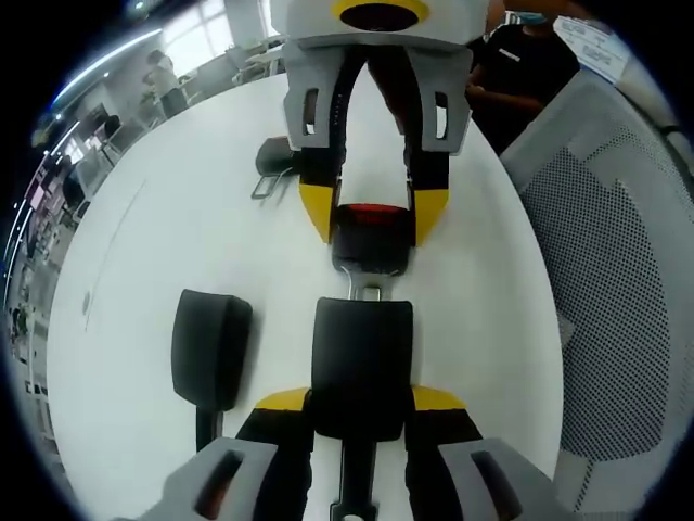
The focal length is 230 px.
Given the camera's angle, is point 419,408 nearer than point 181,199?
Yes

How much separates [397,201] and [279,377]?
6.06 inches

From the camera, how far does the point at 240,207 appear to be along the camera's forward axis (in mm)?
182

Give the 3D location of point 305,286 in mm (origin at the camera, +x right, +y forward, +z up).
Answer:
(-34, 148, -7)

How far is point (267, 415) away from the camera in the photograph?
0.242 feet

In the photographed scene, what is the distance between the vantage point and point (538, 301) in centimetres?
13.5

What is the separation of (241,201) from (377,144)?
14.7 centimetres

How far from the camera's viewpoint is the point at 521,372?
0.379ft

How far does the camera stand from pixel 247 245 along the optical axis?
0.164 m

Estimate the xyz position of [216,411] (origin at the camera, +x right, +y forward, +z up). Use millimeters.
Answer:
(-85, 101, -82)

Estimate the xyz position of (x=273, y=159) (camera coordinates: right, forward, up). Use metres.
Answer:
(-0.077, 0.184, 0.109)

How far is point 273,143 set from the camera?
18.8 cm

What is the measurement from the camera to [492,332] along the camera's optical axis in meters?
0.129

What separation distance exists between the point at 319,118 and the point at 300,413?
0.468ft

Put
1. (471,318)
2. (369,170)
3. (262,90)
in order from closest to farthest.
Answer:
(471,318), (369,170), (262,90)

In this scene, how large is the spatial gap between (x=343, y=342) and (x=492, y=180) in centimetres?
20.8

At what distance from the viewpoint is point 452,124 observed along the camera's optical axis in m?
0.096

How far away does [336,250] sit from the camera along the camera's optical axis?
0.141 meters

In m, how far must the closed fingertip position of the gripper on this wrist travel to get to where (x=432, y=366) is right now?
0.042

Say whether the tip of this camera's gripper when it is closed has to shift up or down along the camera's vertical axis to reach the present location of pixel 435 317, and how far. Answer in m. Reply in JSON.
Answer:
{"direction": "up", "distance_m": 0.032}

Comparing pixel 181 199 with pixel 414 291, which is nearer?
pixel 414 291

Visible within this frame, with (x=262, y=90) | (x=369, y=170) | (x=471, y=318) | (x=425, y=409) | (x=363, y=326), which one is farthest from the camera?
(x=262, y=90)

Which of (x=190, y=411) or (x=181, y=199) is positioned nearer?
(x=190, y=411)

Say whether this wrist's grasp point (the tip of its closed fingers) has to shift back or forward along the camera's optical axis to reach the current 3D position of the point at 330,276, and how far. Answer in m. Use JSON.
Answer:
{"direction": "forward", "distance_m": 0.035}

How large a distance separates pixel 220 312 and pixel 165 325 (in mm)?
85

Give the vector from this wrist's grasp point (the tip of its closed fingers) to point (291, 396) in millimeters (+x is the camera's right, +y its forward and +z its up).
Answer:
(-33, -25, 4)

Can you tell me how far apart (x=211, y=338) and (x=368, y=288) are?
0.333 feet
